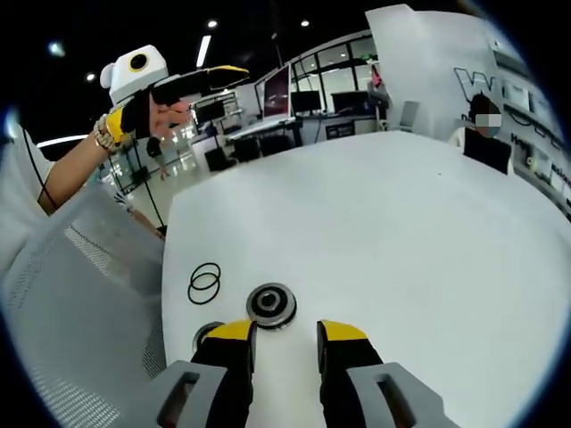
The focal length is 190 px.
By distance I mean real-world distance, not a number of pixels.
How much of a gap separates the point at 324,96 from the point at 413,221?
4.064 meters

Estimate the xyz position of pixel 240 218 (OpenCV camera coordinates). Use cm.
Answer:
(-7.7, -1.5, 30.5)

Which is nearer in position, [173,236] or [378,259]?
[378,259]

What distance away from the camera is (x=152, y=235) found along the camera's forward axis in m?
0.298

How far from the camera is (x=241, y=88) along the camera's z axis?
4145 millimetres

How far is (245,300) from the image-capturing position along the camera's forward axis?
0.175m

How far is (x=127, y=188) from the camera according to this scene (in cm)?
283.5

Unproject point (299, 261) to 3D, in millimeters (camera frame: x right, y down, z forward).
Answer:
(13, 37, 206)

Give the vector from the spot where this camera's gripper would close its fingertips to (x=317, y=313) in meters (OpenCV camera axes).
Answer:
(0.022, 0.013, 0.026)

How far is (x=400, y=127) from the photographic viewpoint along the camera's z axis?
5.545 ft

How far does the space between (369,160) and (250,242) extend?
386 millimetres

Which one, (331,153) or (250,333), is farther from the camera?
(331,153)

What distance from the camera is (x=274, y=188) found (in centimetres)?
37.9

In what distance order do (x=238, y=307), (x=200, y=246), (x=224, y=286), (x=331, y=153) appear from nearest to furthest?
(x=238, y=307) < (x=224, y=286) < (x=200, y=246) < (x=331, y=153)

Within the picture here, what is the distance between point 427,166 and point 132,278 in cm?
66.4

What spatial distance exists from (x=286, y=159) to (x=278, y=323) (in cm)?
51.3

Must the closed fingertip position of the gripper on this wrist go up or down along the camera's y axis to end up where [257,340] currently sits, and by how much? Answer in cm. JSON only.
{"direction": "down", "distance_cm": 3.3}

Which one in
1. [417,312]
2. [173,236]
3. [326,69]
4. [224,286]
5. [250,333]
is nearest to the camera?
[250,333]

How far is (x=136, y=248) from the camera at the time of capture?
0.769 feet

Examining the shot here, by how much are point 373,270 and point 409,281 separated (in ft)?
0.136

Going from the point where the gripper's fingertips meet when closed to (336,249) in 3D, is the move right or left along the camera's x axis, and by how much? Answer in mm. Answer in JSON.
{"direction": "right", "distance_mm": 53}

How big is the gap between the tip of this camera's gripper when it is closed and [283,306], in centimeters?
1.9

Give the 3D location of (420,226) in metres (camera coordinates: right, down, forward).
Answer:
(0.182, -0.002, 0.211)

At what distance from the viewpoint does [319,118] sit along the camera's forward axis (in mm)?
1822

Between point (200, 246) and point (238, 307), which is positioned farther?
point (200, 246)

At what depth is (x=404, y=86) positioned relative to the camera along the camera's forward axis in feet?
4.547

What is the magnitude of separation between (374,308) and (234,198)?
0.330m
